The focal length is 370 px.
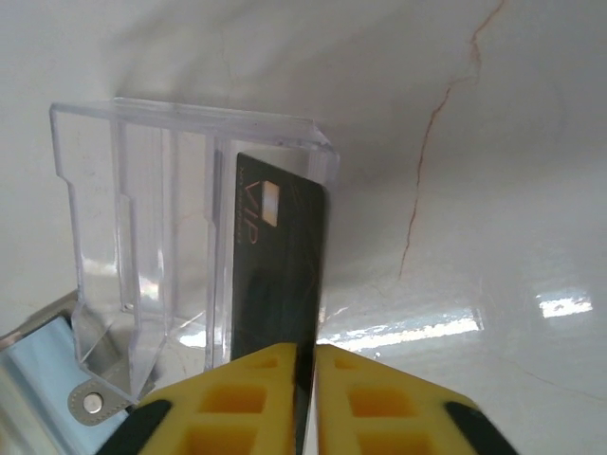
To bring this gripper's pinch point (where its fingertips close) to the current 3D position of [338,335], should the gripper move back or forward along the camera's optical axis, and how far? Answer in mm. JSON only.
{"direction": "forward", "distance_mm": 67}

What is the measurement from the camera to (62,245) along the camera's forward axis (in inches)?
7.78

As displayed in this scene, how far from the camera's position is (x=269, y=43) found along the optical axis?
0.137 m

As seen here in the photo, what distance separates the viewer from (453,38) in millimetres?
119

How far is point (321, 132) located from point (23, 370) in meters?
0.231

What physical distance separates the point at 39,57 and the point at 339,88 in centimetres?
14.1

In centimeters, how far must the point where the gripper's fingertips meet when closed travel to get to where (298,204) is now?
4.1

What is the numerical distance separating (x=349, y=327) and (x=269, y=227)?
69mm

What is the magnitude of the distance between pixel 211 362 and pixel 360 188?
11.4cm

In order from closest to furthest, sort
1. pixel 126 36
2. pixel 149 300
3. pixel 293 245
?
1. pixel 293 245
2. pixel 126 36
3. pixel 149 300

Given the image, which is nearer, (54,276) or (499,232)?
(499,232)

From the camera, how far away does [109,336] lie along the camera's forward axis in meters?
0.205

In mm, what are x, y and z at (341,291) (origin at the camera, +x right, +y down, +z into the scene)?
(17, 27, 155)

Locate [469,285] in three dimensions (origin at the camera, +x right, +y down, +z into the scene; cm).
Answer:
(6.2, 2.2, 13.9)

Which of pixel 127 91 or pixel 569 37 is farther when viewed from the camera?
pixel 127 91

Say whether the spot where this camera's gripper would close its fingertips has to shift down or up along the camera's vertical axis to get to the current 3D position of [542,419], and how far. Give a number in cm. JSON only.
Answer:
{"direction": "down", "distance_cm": 4.1}

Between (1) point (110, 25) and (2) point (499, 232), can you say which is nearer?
(2) point (499, 232)

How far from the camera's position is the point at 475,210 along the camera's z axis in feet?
0.429

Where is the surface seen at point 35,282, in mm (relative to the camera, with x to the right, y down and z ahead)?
(-153, 32, 212)

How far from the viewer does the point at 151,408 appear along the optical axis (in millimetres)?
61

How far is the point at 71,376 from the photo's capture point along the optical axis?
0.212 m

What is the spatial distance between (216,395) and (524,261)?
0.114 meters

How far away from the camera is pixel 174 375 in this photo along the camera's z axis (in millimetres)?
198

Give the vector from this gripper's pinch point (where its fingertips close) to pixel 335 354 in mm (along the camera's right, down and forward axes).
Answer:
(6, -5, -11)

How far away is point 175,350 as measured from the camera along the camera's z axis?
0.631 ft

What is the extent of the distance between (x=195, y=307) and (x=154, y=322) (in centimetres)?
2.9

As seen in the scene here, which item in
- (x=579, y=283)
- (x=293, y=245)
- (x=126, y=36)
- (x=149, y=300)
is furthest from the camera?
(x=149, y=300)
